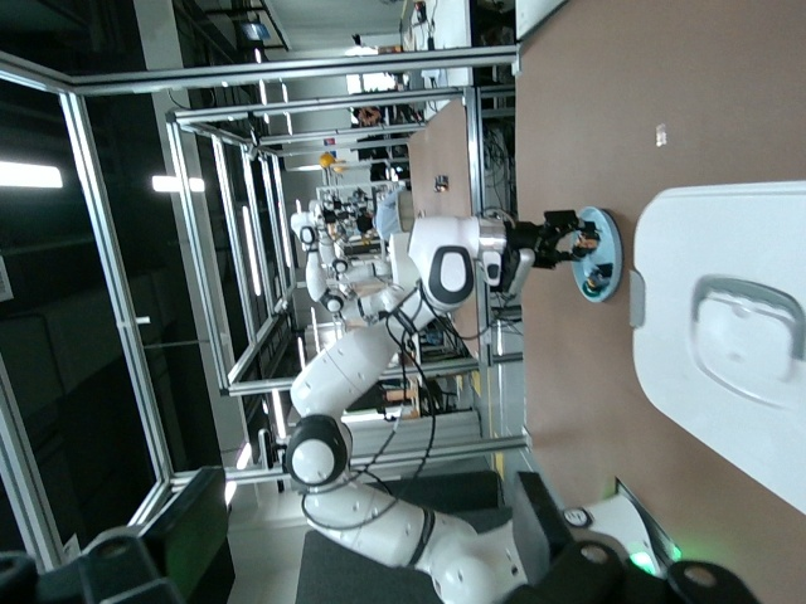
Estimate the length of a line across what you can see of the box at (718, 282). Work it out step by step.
Actual span: about 24.4 cm
Endpoints: (718, 186), (718, 453)
Span in pixels = 453 - 186 = 267 px
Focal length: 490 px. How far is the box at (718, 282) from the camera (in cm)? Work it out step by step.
Distance from the camera = focal length * actual span / span in pixels = 490 * 24.4 / 267 = 44.8 cm
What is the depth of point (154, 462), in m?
1.523
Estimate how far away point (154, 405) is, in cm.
149.4
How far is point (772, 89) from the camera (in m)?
0.526
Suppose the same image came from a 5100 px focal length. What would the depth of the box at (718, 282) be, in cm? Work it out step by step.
Distance from the camera = focal length * actual span / span in pixels = 5100 * 24.4 / 267 = 466.1 cm
